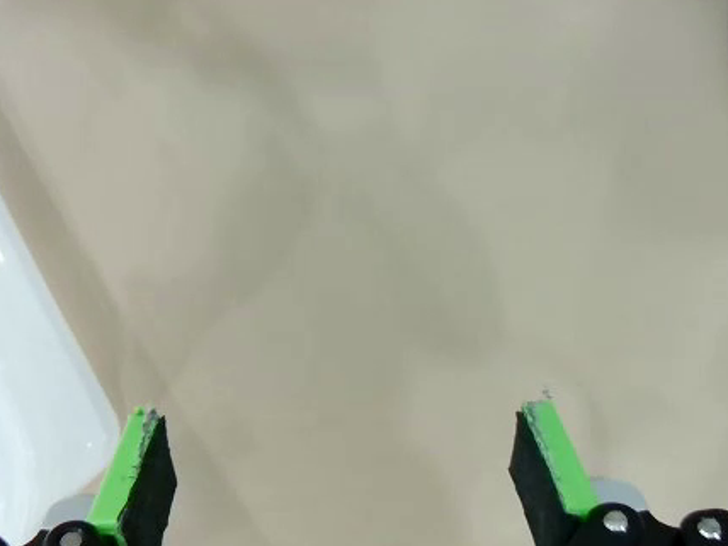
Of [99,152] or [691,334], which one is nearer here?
[691,334]

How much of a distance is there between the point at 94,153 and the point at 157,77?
0.157ft

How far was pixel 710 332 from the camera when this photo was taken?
246 mm

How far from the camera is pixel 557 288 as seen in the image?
0.830 ft

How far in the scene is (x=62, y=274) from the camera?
27.0 cm

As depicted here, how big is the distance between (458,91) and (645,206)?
0.322 feet

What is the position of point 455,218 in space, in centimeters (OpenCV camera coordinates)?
(3.9, -2.3, 25.9)

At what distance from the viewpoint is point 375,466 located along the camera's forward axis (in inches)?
9.89

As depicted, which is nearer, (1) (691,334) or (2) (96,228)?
(1) (691,334)

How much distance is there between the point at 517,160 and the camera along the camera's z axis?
0.259 m

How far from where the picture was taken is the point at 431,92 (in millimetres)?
265

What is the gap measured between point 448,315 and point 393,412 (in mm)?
46

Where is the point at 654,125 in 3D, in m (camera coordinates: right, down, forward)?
(0.133, -0.067, 0.256)

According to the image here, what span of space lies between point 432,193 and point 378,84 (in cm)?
5.6

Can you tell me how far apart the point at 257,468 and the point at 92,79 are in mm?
204

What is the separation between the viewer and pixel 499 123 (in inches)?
10.30

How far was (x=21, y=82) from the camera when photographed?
0.283 m

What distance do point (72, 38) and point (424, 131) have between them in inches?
7.50

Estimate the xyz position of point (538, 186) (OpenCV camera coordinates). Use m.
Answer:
(0.075, -0.037, 0.258)

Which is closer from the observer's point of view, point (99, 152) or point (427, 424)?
point (427, 424)

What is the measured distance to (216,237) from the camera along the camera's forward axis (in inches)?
10.47
